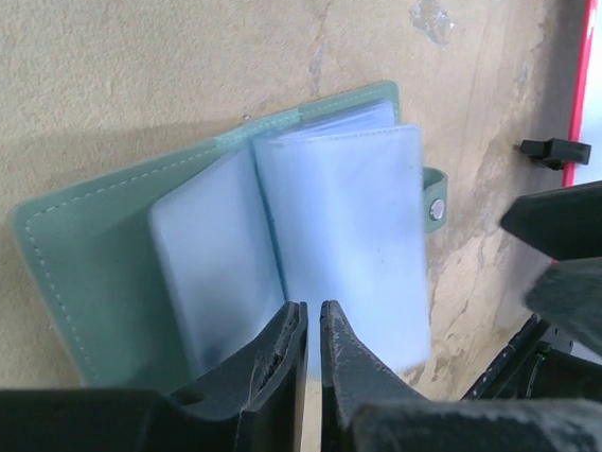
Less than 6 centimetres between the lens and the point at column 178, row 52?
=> no
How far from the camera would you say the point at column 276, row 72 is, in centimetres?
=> Looks like 16.2 centimetres.
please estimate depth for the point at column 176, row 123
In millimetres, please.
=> 141 millimetres.
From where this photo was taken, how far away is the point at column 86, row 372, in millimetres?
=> 130 millimetres from the camera.
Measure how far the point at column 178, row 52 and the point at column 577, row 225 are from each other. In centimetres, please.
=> About 13.8 centimetres apart.
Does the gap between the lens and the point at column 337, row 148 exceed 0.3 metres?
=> no
